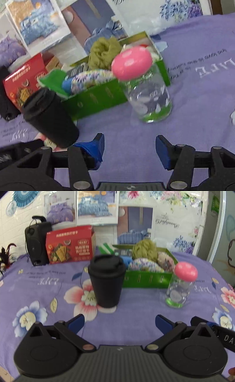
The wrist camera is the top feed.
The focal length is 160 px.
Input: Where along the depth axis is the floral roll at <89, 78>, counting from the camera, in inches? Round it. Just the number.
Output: 13
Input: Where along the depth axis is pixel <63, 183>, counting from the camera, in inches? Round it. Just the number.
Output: 9
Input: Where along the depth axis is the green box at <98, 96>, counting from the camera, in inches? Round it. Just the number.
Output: 14
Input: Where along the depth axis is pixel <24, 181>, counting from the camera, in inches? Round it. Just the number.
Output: 2
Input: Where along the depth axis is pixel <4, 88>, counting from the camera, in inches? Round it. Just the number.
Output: 22
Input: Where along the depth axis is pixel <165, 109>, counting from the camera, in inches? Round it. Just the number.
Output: 11
